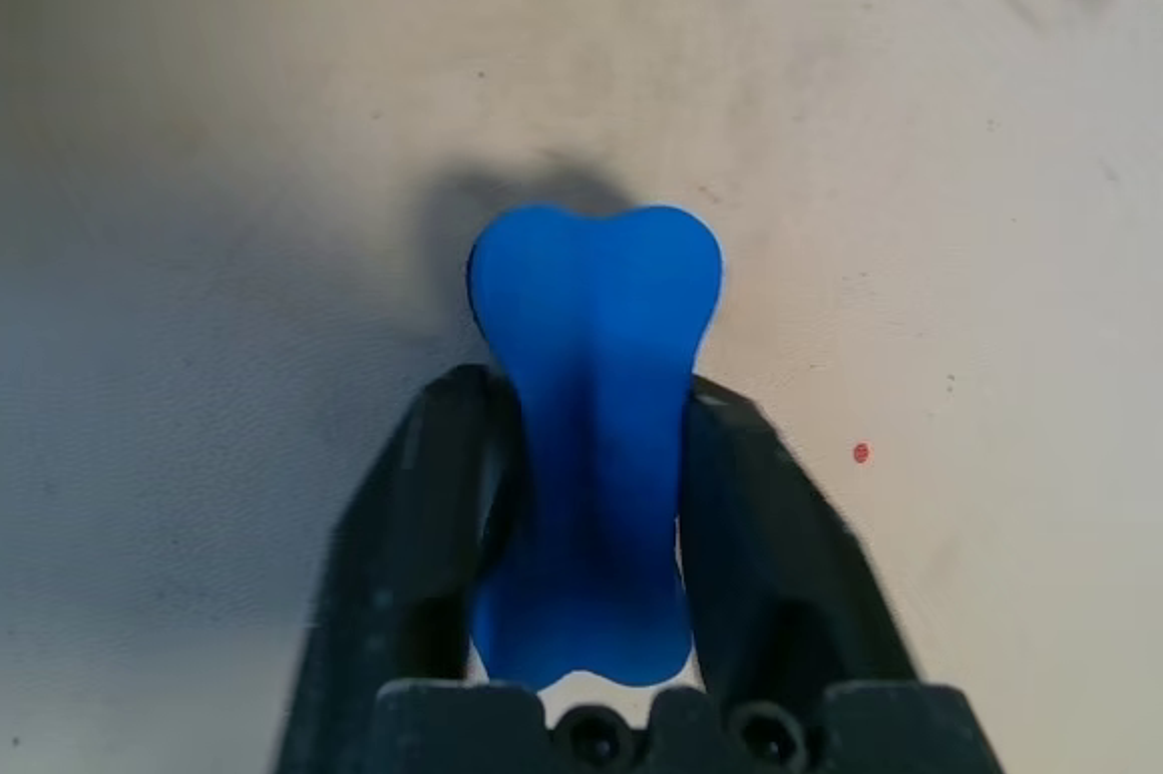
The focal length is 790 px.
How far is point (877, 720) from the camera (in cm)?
6.4
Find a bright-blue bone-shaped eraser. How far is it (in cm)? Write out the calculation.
Location: (590, 361)
Edges: (594, 217), (594, 670)
Apparent size = 670 − 217 = 453 px
Physical size ≈ 6.5 cm
Distance = focal length × physical size / apparent size = 790 × 6.5 / 453 = 11.3 cm
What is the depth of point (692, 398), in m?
0.112
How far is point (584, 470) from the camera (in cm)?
11.1
